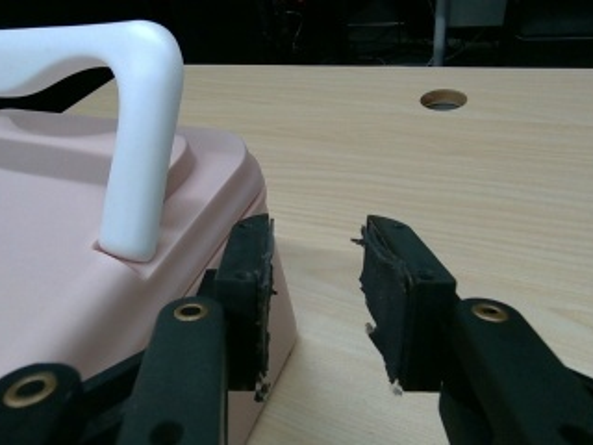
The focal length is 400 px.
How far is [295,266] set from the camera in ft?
1.017

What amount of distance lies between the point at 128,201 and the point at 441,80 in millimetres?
461

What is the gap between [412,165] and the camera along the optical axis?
0.378 meters

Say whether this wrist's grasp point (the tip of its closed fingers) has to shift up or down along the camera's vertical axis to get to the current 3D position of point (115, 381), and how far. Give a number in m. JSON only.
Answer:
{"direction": "down", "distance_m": 0.019}

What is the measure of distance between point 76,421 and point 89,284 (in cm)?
7.1

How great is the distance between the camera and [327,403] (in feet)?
0.757

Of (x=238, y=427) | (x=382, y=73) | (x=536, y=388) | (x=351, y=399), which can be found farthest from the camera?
(x=382, y=73)

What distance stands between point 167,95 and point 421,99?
404mm

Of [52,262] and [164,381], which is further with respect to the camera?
[52,262]

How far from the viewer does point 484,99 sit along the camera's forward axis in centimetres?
44.4

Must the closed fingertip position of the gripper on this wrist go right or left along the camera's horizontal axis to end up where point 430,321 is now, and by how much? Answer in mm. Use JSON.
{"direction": "right", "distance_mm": 20}

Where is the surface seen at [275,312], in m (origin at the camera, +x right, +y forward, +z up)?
(-0.012, 0.224, -0.050)

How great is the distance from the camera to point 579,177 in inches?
13.15

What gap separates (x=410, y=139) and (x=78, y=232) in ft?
1.127

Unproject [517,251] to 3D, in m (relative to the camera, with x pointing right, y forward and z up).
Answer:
(0.156, 0.289, -0.020)

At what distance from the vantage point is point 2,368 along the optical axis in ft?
0.336

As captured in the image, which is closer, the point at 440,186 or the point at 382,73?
the point at 440,186

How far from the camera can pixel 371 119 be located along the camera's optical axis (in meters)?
0.449

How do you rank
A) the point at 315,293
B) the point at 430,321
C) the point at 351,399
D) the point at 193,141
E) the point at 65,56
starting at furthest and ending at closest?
the point at 315,293, the point at 351,399, the point at 193,141, the point at 65,56, the point at 430,321

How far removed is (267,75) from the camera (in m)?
0.584

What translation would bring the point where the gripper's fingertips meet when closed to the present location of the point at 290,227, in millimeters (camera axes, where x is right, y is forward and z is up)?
(-11, 230, 2)

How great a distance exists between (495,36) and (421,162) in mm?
1820

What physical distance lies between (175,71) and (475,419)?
120 mm

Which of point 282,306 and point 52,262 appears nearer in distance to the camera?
point 52,262

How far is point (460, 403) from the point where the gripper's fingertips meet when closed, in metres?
0.054

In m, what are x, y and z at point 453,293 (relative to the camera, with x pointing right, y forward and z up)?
(0.028, 0.074, -0.013)

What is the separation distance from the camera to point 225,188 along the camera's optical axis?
157 millimetres
